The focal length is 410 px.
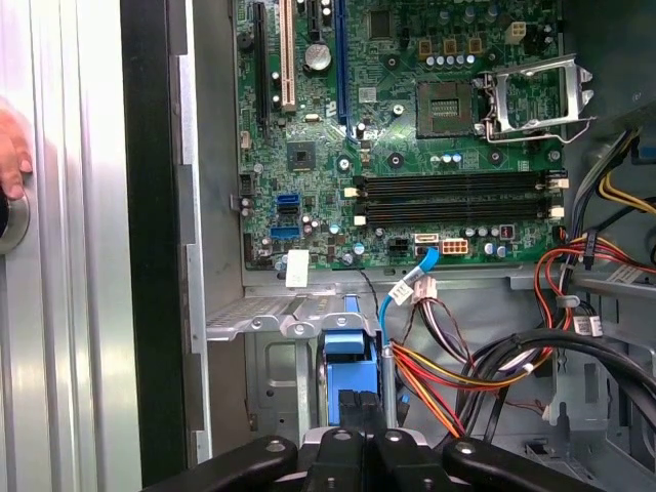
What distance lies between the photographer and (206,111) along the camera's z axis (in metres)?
0.248

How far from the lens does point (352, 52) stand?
307 mm

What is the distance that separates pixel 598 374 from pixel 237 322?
0.234 meters

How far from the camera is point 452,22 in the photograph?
0.992ft

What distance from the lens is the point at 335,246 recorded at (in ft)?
1.016

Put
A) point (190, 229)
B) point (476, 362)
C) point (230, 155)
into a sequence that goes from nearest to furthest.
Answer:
point (190, 229) < point (476, 362) < point (230, 155)

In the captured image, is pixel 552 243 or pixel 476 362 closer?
pixel 476 362

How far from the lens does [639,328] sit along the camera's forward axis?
22.9cm

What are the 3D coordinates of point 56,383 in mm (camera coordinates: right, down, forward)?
(-231, 113, 342)

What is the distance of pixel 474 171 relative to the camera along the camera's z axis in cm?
30.4

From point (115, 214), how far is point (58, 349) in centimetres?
12.5

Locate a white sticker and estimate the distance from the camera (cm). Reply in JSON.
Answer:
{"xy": [295, 269], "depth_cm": 25.2}

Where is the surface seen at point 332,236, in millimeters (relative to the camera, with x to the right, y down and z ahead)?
(4, -11, 309)

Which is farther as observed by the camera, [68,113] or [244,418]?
[68,113]

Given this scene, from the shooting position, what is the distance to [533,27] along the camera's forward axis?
11.75 inches

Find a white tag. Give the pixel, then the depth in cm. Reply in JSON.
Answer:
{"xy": [400, 293], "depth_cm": 26.2}

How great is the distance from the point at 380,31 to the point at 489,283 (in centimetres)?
21.1

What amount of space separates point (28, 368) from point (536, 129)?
17.73 inches

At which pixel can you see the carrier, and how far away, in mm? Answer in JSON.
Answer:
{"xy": [343, 354], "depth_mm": 172}

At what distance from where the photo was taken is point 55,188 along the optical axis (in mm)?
338
